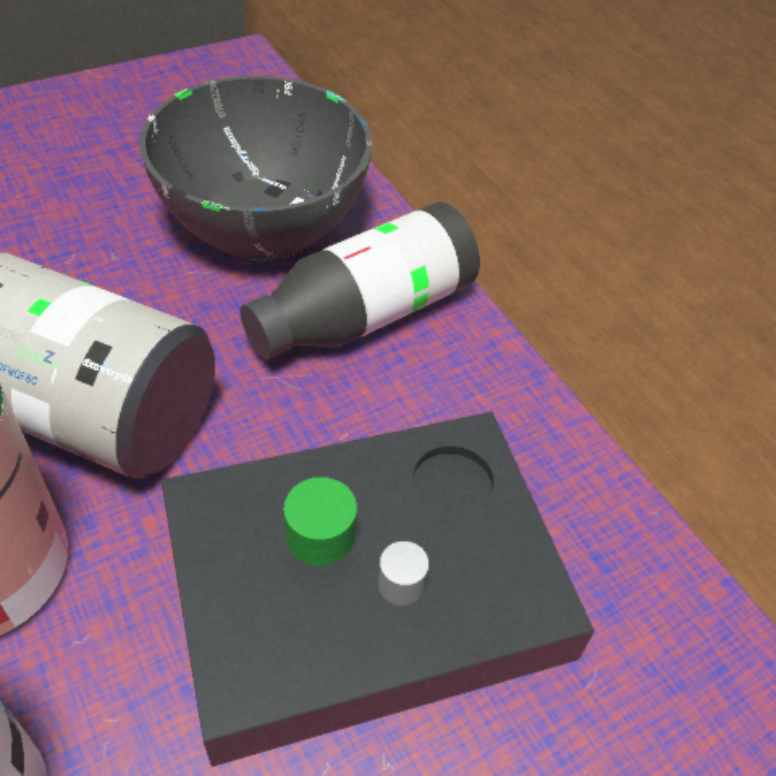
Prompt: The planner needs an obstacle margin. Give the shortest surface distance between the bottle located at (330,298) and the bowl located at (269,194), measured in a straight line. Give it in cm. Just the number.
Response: 1.4

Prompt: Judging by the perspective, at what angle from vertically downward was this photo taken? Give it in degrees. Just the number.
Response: 40

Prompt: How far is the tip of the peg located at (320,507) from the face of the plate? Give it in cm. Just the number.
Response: 2.1

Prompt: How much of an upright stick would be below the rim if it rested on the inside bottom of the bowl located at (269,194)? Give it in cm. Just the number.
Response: 5.4

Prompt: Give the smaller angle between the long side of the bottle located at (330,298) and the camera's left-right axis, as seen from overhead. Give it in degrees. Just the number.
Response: 36

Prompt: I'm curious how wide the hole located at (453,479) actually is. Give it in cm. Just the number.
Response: 3.6

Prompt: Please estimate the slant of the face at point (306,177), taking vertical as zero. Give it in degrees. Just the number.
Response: 39

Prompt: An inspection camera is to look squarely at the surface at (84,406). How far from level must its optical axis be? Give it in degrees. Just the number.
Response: 35

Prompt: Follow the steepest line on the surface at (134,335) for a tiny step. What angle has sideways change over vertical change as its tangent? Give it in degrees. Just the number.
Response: 87

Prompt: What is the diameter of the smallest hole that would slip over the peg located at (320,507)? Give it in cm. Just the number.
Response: 2.9

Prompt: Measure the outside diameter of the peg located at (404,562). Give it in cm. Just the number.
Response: 1.9

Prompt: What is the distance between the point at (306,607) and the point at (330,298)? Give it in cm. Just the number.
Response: 16.0

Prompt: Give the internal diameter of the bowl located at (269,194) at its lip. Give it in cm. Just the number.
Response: 12.0

